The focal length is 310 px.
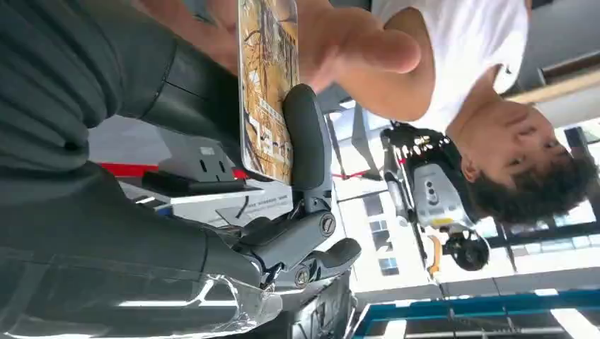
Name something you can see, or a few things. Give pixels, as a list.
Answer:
- card [266, 85]

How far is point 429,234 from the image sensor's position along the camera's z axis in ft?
5.67

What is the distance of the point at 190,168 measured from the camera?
1.03 metres
